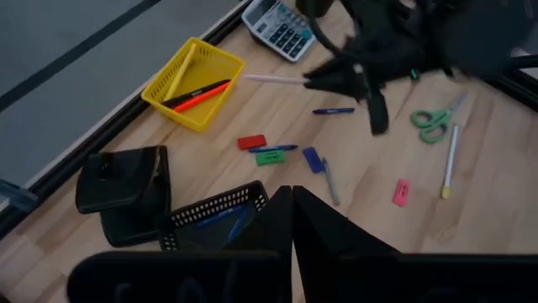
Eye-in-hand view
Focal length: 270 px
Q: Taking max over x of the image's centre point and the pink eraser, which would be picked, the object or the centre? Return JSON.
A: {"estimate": "the object"}
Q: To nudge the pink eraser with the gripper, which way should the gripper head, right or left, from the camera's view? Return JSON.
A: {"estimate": "right"}
